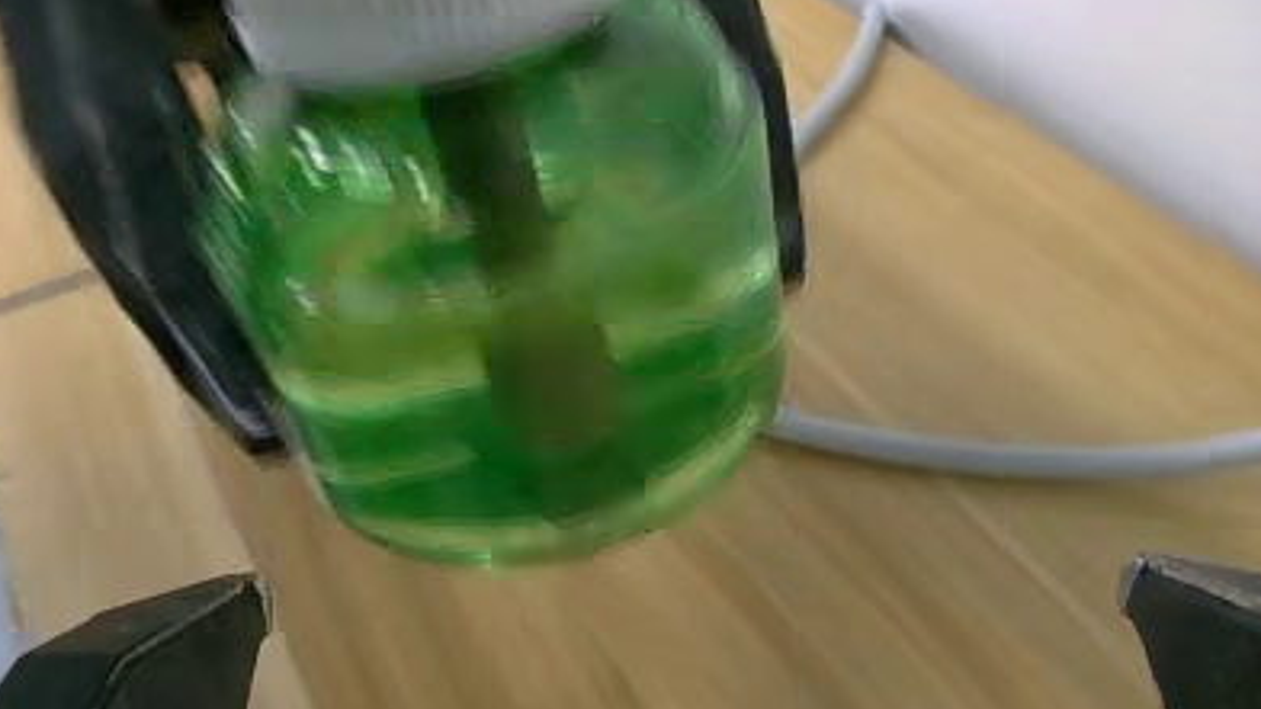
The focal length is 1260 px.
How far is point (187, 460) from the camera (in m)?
0.29
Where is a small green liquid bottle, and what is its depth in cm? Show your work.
Location: (505, 277)
Opposite edges: (268, 358), (770, 225)
Span in pixels = sqrt((770 - 268)^2 + (358 - 225)^2) = 519 px
True span: about 4.0 cm
Distance from the camera = focal length * true span / span in pixels = 1260 * 4.0 / 519 = 9.7 cm
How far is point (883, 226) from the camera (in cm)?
32.2
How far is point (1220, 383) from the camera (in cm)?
27.2
